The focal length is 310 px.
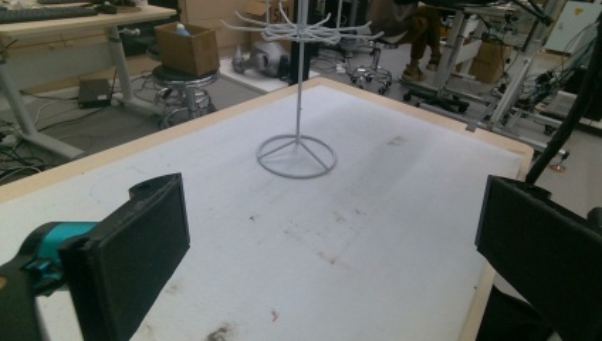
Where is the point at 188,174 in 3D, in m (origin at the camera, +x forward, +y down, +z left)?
(0.475, 0.005, 0.175)

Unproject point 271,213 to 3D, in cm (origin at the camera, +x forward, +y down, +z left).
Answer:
(41.9, 5.9, 4.0)

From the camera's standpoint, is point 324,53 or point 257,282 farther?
point 324,53

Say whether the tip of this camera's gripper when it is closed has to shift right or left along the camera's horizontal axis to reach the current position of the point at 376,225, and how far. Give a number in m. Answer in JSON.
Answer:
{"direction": "right", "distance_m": 0.093}

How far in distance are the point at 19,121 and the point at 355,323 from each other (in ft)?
6.454

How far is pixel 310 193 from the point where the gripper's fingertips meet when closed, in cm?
34.8

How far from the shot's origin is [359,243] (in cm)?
38.7

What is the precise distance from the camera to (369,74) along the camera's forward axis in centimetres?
296.1

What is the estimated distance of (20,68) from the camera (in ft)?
5.085

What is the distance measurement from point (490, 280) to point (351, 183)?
22.2 cm

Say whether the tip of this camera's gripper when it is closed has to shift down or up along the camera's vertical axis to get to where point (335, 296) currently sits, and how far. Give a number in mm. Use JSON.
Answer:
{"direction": "down", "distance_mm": 125}

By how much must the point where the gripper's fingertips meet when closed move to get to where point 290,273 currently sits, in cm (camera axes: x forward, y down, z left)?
(22.8, 10.7, 2.2)

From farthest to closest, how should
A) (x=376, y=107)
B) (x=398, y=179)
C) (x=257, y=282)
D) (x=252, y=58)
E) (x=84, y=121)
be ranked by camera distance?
(x=252, y=58)
(x=84, y=121)
(x=376, y=107)
(x=398, y=179)
(x=257, y=282)

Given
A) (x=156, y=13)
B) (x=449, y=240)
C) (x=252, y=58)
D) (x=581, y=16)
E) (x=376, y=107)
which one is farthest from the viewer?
(x=581, y=16)

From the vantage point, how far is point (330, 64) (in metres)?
3.283

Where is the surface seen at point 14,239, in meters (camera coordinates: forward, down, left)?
(0.349, 0.078, 0.327)

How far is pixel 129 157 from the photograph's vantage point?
50.1 cm

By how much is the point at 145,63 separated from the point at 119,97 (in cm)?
61.1

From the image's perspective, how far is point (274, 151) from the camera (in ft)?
1.793

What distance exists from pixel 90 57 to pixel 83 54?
3.8 centimetres

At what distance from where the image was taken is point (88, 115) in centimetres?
197.1

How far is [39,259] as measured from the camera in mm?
61

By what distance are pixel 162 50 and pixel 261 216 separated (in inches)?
54.77

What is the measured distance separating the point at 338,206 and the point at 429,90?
8.683ft

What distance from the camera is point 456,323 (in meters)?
0.309

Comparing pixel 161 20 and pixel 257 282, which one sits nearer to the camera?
pixel 257 282

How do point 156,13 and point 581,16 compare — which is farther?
point 581,16
